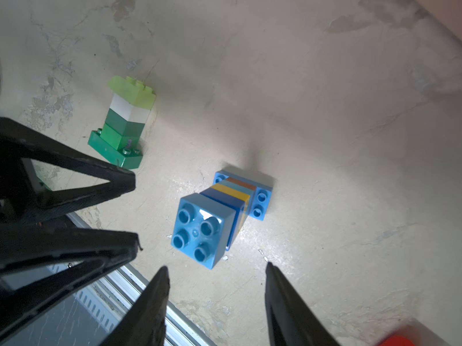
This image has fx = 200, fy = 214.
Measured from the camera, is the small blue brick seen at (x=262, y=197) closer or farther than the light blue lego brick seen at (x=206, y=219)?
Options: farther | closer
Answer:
farther
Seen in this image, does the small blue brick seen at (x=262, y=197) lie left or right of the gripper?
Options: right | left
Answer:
right
